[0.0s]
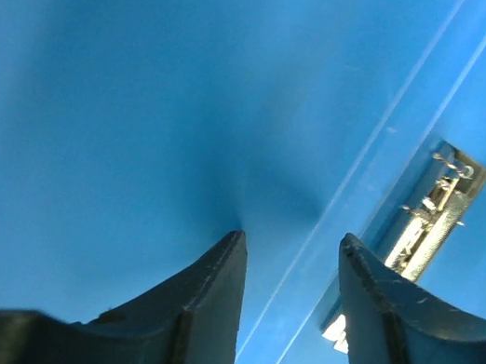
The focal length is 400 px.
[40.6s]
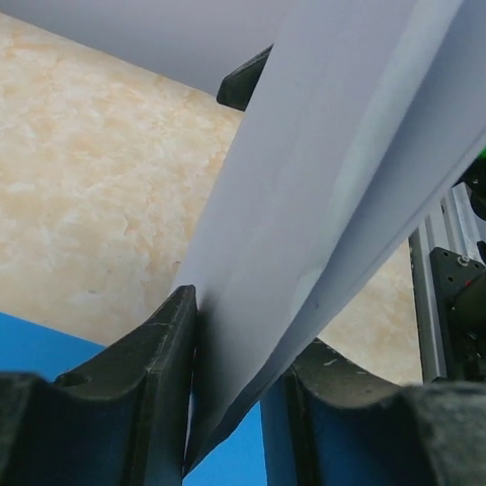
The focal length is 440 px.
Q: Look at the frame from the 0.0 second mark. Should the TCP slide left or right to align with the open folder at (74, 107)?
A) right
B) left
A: B
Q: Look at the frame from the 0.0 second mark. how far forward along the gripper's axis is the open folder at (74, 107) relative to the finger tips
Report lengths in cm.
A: 0.9cm
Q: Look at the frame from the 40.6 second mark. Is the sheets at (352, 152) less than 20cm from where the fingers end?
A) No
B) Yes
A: B
